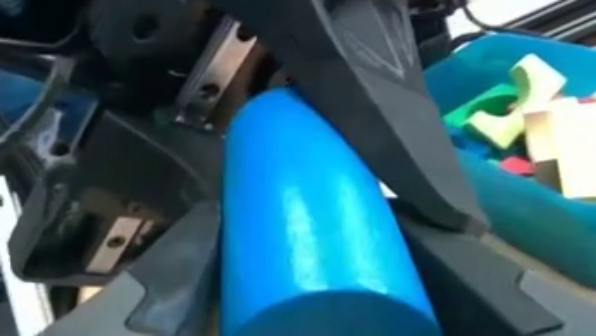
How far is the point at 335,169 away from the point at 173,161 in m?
0.06

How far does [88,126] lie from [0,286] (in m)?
0.40

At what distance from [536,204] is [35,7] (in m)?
0.26

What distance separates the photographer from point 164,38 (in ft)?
0.45

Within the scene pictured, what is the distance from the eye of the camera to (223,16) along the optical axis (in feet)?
0.46

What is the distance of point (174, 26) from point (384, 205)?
0.243ft

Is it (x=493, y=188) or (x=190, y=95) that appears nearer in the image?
(x=190, y=95)

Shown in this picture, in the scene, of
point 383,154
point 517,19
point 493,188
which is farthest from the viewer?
point 517,19

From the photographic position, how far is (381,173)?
104 mm

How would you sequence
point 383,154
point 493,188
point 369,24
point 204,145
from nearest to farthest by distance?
point 383,154, point 369,24, point 204,145, point 493,188

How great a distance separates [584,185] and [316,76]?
21.8 centimetres

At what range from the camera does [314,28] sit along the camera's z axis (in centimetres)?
11.3

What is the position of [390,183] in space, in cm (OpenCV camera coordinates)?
(1.6, 0.3, 10.3)

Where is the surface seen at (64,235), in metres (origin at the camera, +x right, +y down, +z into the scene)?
(-0.066, 0.019, 0.154)

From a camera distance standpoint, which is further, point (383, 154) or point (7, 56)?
point (7, 56)

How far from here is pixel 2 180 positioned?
0.42 meters

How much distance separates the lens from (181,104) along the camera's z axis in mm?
145

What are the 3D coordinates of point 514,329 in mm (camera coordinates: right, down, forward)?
(23, 18, 64)

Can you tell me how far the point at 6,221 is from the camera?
41.6 cm

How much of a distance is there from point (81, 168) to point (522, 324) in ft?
0.38

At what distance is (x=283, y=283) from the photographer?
0.07 m

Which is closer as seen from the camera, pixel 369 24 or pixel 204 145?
pixel 369 24

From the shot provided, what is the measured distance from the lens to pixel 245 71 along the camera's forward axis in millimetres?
141
